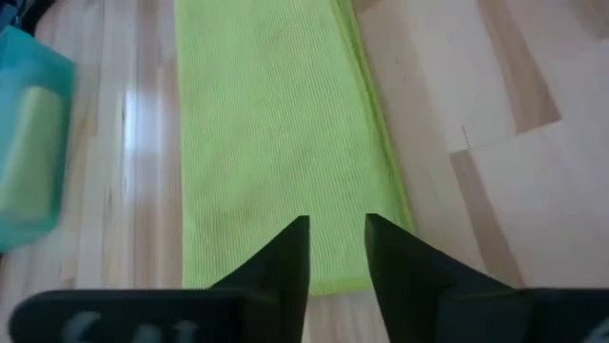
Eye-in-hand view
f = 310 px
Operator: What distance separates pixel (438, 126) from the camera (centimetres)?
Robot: Approximately 14.8 cm
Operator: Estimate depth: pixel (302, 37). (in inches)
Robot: Approximately 8.1 in
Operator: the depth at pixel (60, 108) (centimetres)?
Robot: Approximately 38.0 cm
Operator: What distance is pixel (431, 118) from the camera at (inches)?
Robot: Approximately 5.9 in
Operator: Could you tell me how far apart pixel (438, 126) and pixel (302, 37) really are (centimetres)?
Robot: Approximately 11.1 cm
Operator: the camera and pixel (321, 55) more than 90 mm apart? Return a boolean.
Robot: True
